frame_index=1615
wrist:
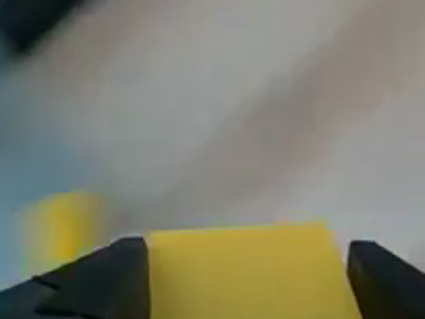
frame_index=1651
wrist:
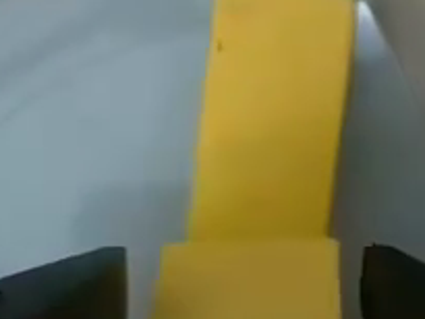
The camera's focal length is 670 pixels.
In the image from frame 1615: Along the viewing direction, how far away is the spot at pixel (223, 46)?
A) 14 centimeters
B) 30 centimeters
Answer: B
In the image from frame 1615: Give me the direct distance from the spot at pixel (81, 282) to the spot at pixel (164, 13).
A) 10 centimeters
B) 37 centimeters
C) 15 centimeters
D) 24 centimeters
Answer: D
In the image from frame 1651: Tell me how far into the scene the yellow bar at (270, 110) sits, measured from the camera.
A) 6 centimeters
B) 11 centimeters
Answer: B
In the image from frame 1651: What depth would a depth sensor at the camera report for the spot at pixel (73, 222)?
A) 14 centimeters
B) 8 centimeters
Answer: A
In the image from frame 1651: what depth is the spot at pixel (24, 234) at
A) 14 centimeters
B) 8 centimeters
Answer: A
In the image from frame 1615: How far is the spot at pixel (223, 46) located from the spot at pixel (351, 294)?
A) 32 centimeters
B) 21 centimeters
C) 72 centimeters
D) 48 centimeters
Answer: B
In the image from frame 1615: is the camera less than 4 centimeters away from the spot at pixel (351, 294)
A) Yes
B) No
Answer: B
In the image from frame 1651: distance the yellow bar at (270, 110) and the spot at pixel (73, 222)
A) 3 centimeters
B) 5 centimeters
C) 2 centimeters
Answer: B
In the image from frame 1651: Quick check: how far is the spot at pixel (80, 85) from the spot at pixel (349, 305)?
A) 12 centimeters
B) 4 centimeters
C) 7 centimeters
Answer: C
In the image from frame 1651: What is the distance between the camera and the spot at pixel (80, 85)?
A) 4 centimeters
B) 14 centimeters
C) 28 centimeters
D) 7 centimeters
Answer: B
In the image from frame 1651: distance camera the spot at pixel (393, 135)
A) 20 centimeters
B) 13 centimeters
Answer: B
